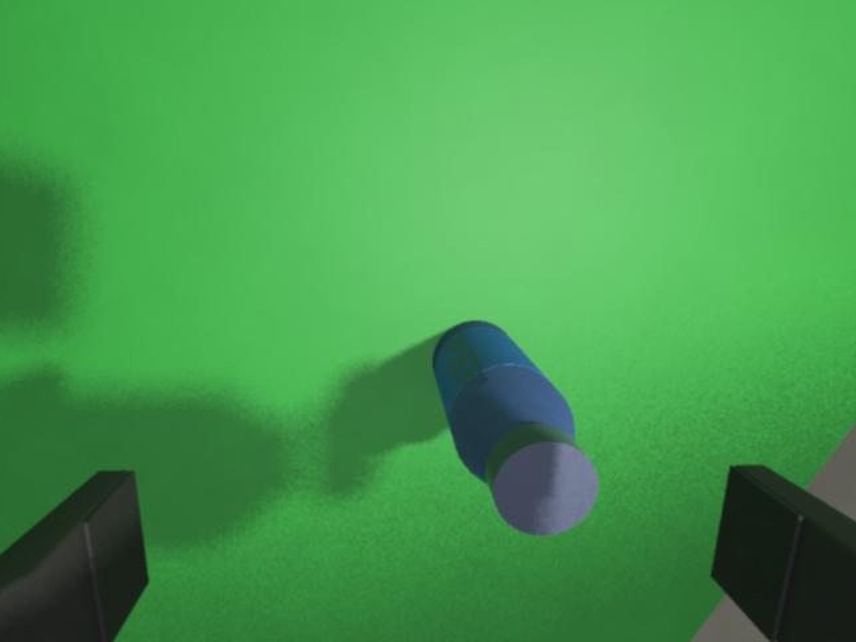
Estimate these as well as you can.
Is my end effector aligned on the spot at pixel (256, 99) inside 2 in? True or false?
False.
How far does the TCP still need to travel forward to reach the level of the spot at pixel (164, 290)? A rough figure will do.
~19 cm.
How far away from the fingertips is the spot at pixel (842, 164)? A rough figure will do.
~29 cm.
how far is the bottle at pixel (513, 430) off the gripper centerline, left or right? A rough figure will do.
Right: 3 cm.
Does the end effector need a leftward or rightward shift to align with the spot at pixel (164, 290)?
Left.
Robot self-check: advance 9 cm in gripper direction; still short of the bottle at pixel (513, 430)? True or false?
False.
